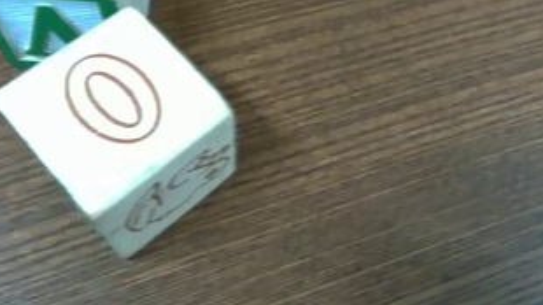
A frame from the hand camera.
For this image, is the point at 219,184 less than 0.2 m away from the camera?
Yep

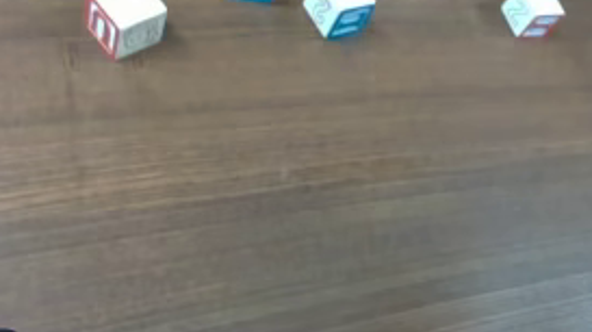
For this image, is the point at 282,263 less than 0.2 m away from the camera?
Nope

